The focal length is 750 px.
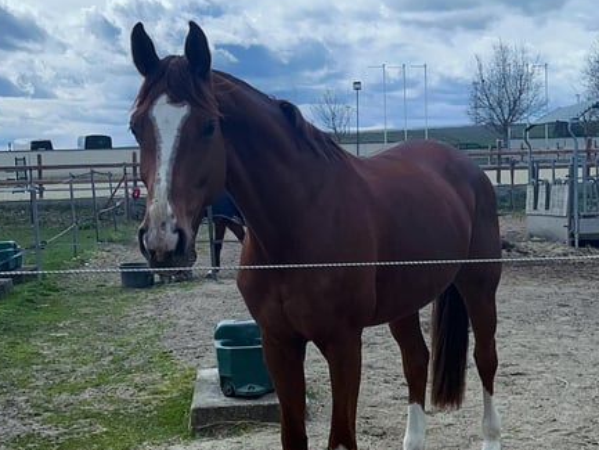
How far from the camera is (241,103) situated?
2475 millimetres

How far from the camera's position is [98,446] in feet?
13.2

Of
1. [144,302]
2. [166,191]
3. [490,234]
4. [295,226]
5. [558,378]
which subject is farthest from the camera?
[144,302]

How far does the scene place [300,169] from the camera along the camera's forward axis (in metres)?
2.61

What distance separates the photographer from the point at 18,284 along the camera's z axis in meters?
9.19

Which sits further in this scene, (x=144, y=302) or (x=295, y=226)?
(x=144, y=302)

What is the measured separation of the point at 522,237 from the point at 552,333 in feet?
17.0

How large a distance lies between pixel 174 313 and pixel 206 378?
2.96 metres

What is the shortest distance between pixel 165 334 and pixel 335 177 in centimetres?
433

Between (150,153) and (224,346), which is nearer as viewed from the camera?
(150,153)

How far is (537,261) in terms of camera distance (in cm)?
252

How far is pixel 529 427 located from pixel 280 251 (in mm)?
2375

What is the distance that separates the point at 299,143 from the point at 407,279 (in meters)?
0.80

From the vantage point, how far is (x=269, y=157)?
8.34ft

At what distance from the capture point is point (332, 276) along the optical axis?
2.58m

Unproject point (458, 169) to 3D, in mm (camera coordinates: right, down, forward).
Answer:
(816, -282, 3862)

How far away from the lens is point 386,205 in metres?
3.06

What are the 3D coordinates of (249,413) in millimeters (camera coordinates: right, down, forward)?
(-287, 1083, 4232)

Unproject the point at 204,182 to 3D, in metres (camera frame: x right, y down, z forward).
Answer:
(-0.29, -0.13, 2.25)

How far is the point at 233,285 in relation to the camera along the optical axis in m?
9.11

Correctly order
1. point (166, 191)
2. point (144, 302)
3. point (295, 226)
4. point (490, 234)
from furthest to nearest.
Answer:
point (144, 302) → point (490, 234) → point (295, 226) → point (166, 191)

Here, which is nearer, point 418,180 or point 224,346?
point 418,180

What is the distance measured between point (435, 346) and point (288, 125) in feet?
5.59
